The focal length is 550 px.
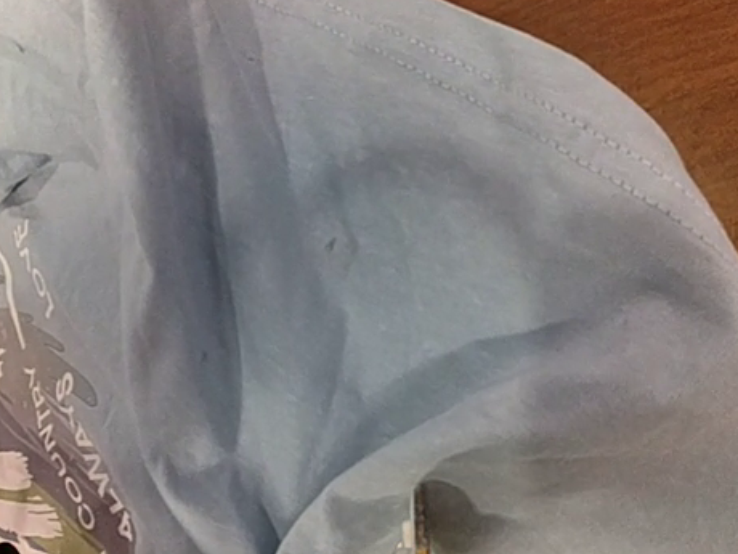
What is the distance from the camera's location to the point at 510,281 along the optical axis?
0.370ft

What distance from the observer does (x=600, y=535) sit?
0.10 m

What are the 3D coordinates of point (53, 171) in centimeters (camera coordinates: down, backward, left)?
(-4.2, -18.9, 12.5)

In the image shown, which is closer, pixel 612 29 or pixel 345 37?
pixel 612 29

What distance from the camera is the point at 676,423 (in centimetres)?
9.5

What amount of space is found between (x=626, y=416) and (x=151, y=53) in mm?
131

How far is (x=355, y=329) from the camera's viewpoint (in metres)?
0.13

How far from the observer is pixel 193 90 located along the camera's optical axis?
0.423 ft

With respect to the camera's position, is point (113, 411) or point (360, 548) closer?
point (360, 548)

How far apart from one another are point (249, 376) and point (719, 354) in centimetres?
10.9

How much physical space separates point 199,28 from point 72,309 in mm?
114

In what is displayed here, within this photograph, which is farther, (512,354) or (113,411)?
(113,411)

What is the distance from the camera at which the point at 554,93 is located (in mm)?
107

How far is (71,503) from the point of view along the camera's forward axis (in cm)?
18.7

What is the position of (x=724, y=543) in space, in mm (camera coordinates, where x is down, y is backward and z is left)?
(57, -88, -75)

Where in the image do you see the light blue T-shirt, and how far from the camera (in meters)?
[464, 244], 0.118 meters

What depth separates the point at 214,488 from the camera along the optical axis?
124mm

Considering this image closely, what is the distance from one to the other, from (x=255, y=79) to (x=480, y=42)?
0.06m
